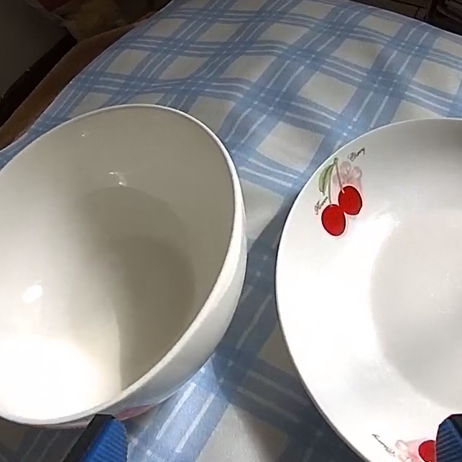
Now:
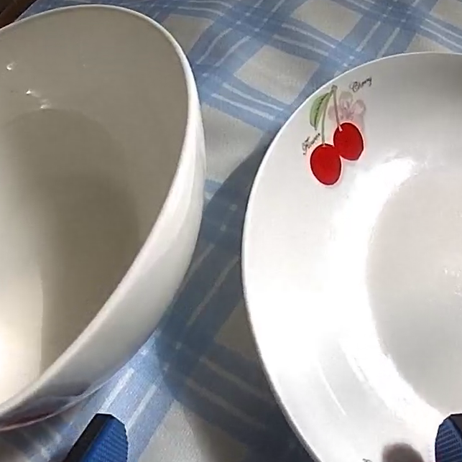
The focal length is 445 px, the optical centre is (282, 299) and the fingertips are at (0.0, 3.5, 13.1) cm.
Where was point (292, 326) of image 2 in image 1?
[316, 343]
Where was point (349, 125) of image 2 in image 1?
[350, 187]
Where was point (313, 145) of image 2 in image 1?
[323, 206]
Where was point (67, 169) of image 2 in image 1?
[132, 233]
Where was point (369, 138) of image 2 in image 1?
[366, 196]
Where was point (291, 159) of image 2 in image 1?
[307, 218]
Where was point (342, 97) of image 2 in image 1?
[342, 166]
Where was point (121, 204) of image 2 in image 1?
[181, 261]
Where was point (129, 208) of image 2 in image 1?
[188, 264]
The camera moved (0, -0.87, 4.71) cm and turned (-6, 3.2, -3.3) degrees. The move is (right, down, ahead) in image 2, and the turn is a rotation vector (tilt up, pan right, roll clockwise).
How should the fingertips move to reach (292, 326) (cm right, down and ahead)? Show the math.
Match in image 1: (316, 343)
Lens distortion: small
Without the rotation = (316, 343) rotated by (6, -3.2, 3.3) degrees = (290, 297)
Parallax in y = 297 - 326 = -29 px
Pixels from centre = 297 - 299 = -2 px
Depth = (focal length * move down - pixels from centre * move ahead) / parallax = (445 * (-0.87) - (-2) * 4.71) / (-29) = (-387.15 - (-9.42)) / (-29) = -377.73 / (-29) = 13.0 cm
Right of the camera = (x - centre x) * depth / focal length = (292 - 282) * 13.0 / 445 = 0.3 cm
Down from the camera = (y - centre y) * depth / focal length = (326 - 299) * 13.0 / 445 = 0.8 cm
From the fingertips = (right, down, depth) - fingertips = (0.3, 0.8, 13.0) - (0.0, 3.5, 13.1) = (0.3, -2.7, -0.1) cm
Would the fingertips close on that exact spot? no
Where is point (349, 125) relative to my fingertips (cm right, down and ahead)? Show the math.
Match in image 1: (350, 187)
Lens distortion: too large to triangulate
Estimated depth ≈ 15.2 cm
Right of the camera ≈ 2.4 cm
Down from the camera ≈ -6.3 cm
From the fingertips = (right, down, depth) - fingertips = (2.4, -6.3, 15.2) - (0.0, 3.5, 13.1) = (2.4, -9.8, 2.1) cm
Would the fingertips close on that exact spot? no
